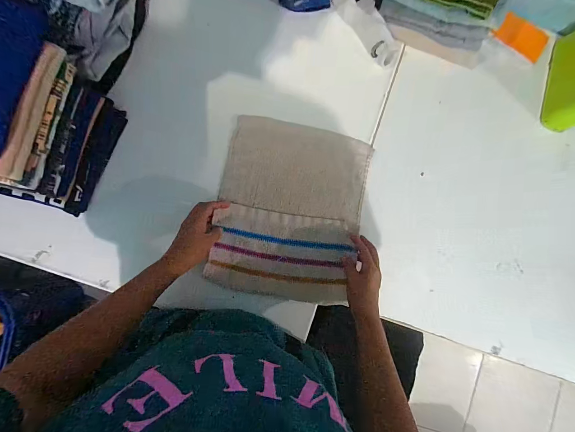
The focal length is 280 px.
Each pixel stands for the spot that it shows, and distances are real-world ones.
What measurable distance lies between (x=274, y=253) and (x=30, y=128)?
0.385 meters

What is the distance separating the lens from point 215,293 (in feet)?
1.595

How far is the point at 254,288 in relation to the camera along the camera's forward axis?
1.677 ft

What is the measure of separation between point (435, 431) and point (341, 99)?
150.1 cm

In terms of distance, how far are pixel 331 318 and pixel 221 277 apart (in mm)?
213

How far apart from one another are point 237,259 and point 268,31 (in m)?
0.436

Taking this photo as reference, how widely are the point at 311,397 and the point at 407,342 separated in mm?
663

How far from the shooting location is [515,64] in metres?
0.585

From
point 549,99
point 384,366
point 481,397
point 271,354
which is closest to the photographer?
point 271,354

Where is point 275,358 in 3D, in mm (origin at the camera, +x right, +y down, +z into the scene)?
(-13, 157, 307)

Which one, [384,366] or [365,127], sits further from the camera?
[365,127]

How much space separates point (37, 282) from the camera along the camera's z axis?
0.887 m

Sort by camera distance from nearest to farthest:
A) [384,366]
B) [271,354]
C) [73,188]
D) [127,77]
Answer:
[271,354], [384,366], [73,188], [127,77]

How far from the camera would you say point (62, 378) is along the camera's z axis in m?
0.268

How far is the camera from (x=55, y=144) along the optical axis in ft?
1.293

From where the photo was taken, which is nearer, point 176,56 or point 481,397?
point 176,56

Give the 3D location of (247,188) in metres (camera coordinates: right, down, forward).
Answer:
(-0.075, -0.051, 0.517)

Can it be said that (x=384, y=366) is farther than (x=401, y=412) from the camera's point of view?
Yes

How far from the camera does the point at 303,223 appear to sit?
0.518 meters

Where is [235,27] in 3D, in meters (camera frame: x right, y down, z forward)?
(-0.097, -0.354, 0.522)

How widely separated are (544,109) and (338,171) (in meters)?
0.453

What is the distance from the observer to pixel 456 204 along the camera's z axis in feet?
2.590

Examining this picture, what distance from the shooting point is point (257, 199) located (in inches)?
20.32
